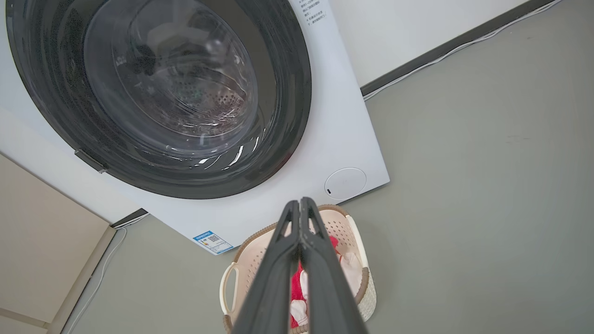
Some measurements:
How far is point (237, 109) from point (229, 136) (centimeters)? ~6.0 cm
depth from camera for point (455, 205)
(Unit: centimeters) ~49.8 cm
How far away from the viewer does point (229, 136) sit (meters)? ~0.503 m
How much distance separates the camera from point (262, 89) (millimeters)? ~425 mm
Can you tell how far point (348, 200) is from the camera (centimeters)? ~65.7 cm
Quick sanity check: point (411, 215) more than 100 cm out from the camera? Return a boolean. false
